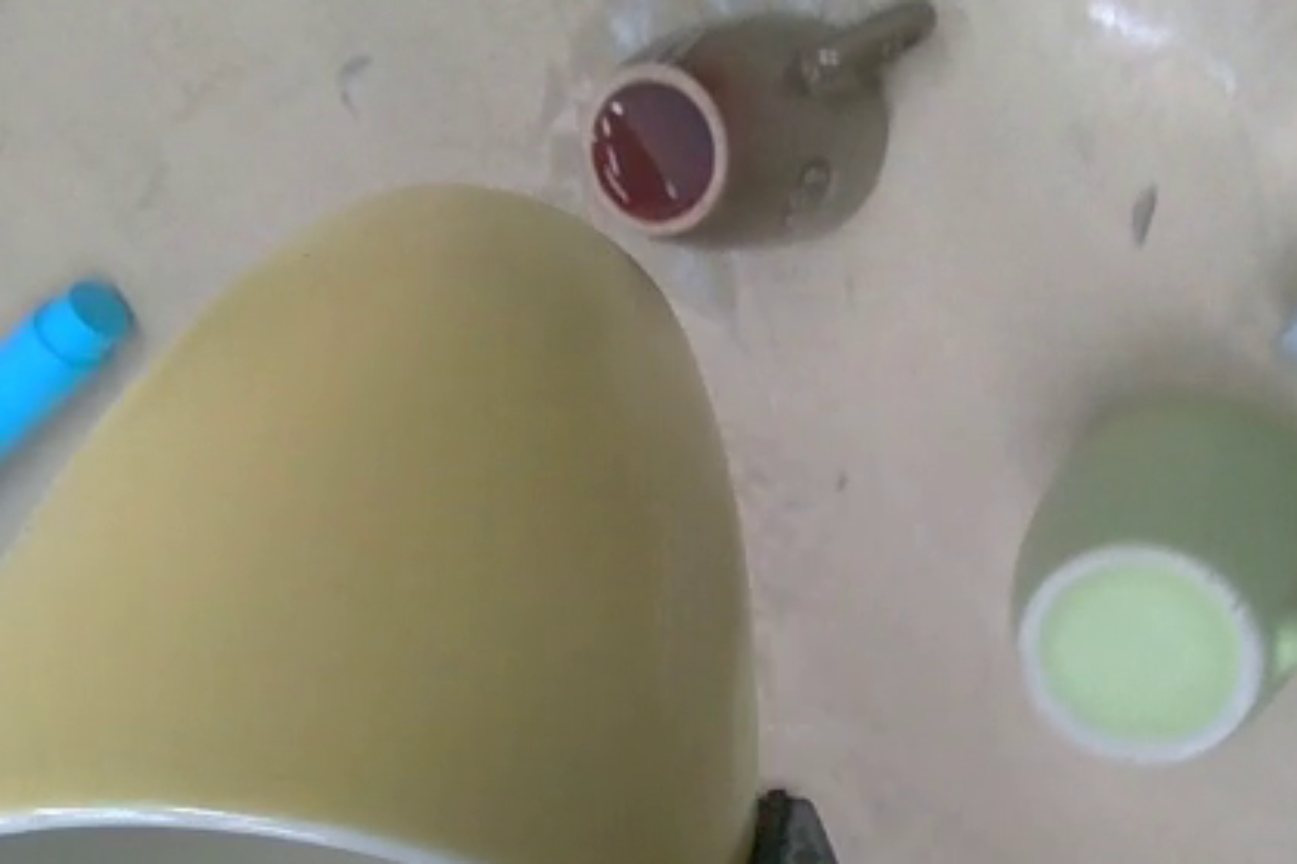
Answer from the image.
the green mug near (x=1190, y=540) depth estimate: 30.4cm
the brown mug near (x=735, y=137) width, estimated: 5.8cm
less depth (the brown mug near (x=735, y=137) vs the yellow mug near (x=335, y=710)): the yellow mug
